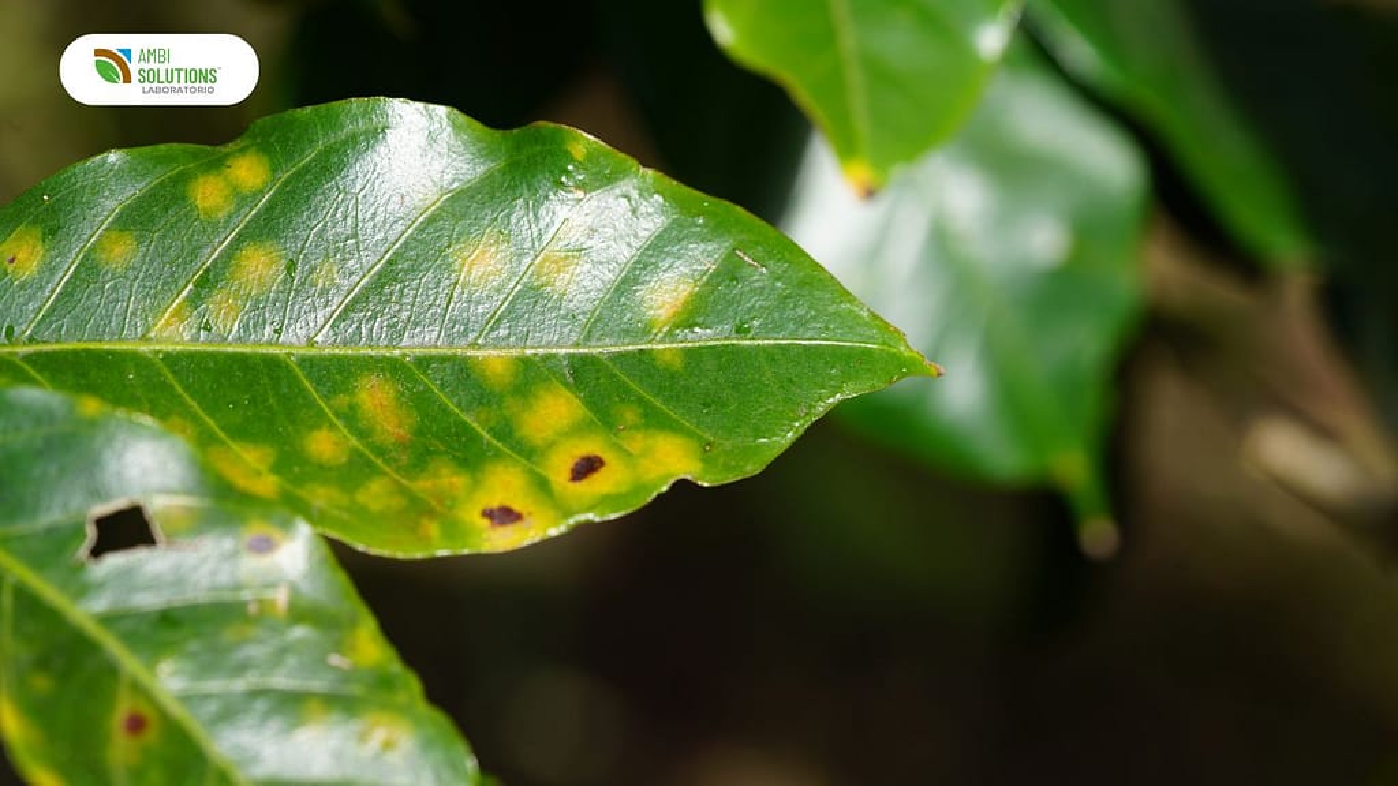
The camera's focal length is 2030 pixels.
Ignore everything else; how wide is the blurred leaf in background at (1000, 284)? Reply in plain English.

To grasp the blurred leaf in background at (1000, 284), the gripper must open about 46 mm.

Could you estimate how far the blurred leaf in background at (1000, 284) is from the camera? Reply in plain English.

In camera coordinates, the blurred leaf in background at (1000, 284) has a depth of 332 mm.

